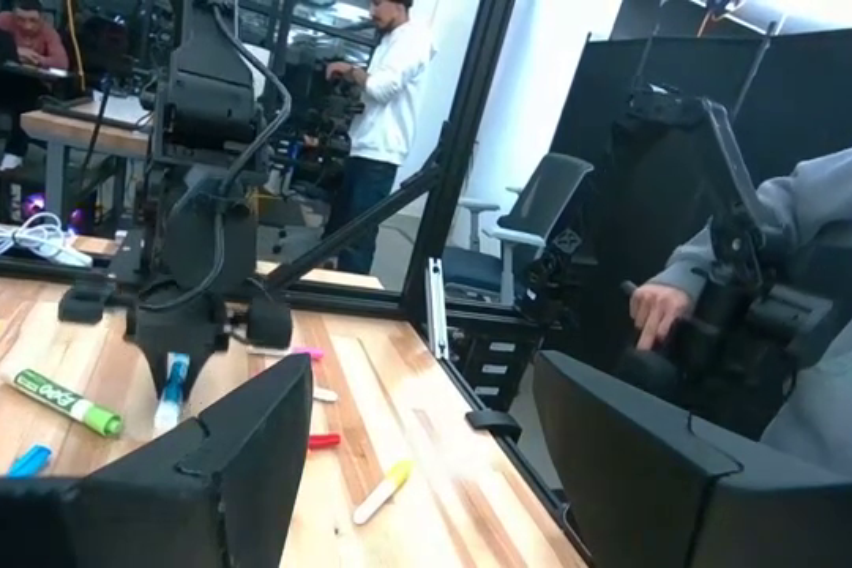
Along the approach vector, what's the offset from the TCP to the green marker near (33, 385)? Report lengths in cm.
26.9 cm
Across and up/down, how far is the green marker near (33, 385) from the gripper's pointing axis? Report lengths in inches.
left: 11.8 in; down: 6.4 in
